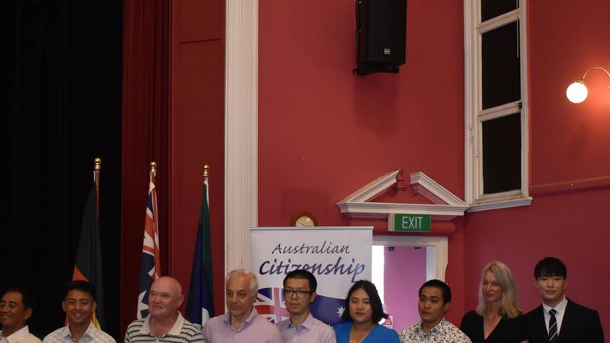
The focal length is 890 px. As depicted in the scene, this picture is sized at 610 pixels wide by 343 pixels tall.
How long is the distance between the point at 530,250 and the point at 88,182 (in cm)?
474

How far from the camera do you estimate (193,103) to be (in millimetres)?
7282

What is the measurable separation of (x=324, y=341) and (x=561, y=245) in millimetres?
2923

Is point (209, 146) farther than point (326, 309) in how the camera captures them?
Yes

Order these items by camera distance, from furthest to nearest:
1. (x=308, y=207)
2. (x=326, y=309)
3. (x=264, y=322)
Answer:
(x=308, y=207), (x=326, y=309), (x=264, y=322)

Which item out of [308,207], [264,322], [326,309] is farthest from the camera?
[308,207]

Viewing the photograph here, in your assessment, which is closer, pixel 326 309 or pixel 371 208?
pixel 326 309

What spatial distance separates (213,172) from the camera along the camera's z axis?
7.11 m

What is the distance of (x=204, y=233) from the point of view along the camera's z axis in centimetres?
607

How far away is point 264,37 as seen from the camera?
7.20 metres

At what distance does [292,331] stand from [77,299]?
1.14 m

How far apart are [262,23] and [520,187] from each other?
98.9 inches

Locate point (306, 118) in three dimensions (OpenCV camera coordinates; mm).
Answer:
(13, -437, 7275)

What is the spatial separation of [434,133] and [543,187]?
113 cm

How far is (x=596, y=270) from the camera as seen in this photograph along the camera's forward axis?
652 cm

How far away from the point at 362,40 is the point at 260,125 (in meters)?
1.08

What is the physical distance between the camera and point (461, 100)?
7.91m

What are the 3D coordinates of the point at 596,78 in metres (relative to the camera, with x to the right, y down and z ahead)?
(2.18, -0.69, 6.65)

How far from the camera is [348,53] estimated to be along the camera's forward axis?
24.5 feet

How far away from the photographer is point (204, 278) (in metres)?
5.90

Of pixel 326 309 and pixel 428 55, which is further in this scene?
pixel 428 55

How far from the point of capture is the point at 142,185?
7796 mm

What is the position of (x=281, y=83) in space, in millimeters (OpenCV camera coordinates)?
(-195, -712, 7226)
